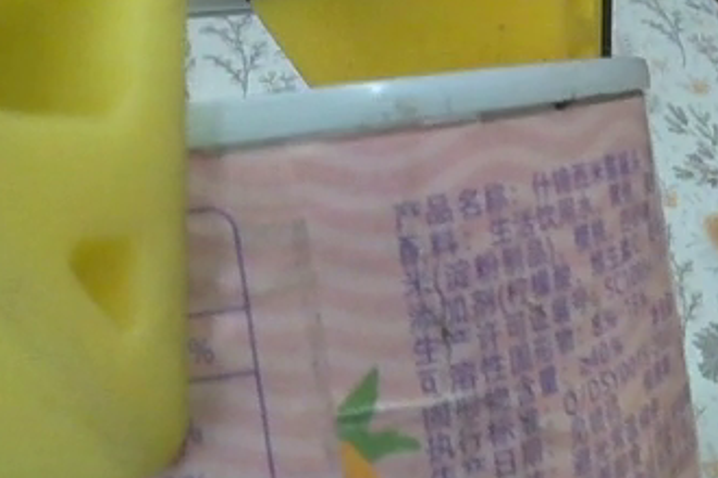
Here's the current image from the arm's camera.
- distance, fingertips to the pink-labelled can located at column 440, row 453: 3.8 cm
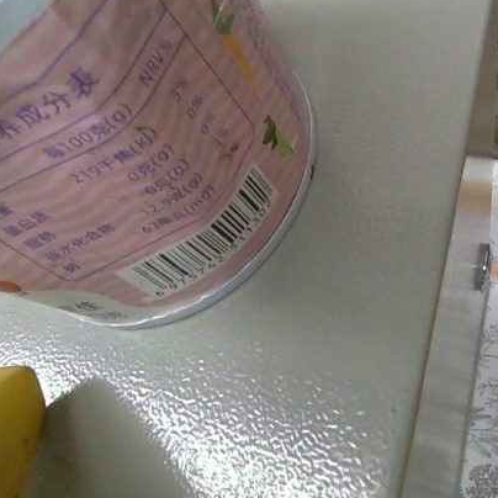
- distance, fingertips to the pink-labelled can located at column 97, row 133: 6.2 cm
